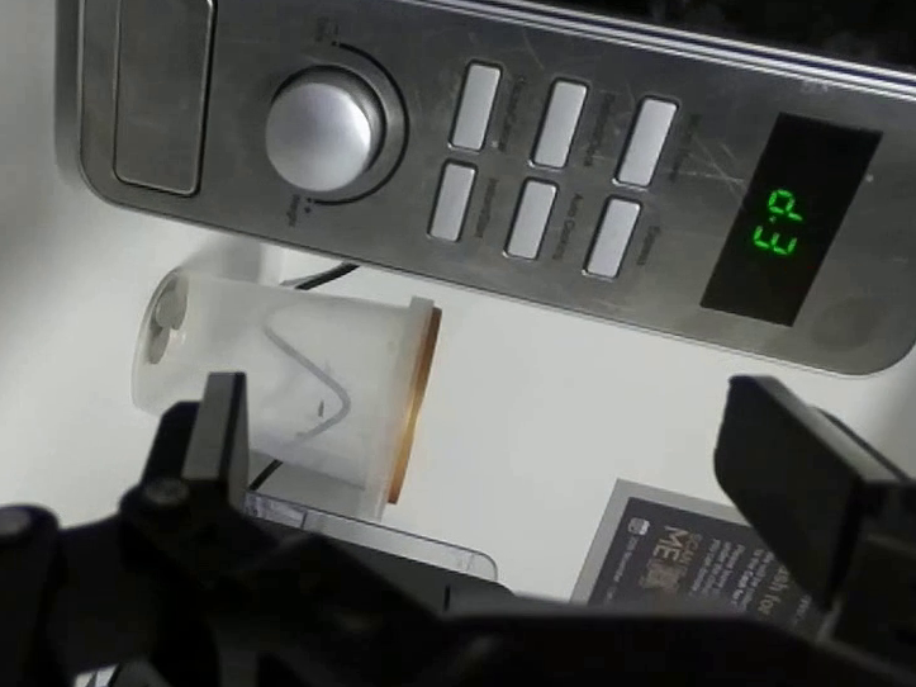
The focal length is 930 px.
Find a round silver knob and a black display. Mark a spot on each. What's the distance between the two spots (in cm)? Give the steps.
Round silver knob: at (326, 131), depth ≈ 23.2 cm
Black display: at (791, 219), depth ≈ 22.6 cm
Gap across the image ≈ 11.5 cm
Depth gap = 23.2 - 22.6 = 0.6 cm
Straight-line distance = √(gap across the image² + depth gap²) = √(11.5² + 0.6²) = 11.5 cm
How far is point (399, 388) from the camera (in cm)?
37.8
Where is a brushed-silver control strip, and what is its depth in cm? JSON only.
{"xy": [397, 222], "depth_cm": 24.9}
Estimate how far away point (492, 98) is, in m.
0.23
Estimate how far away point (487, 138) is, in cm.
23.4
